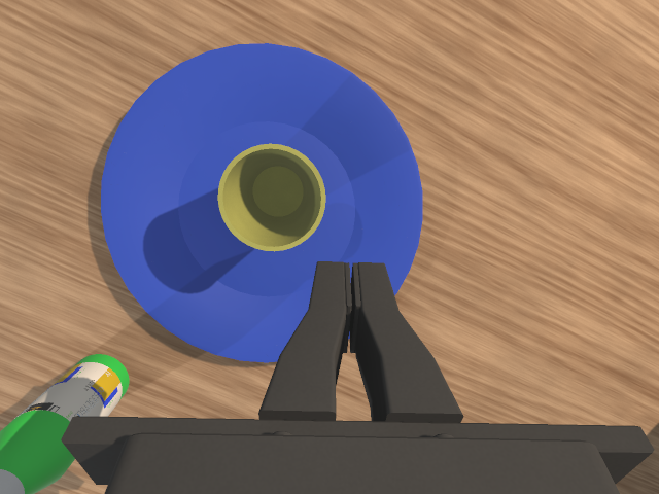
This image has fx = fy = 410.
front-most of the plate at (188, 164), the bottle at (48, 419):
bottle
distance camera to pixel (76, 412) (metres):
0.282
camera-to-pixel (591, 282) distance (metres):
0.374
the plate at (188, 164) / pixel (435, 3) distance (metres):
0.230
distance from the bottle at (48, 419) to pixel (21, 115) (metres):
0.223
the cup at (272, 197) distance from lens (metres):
0.328
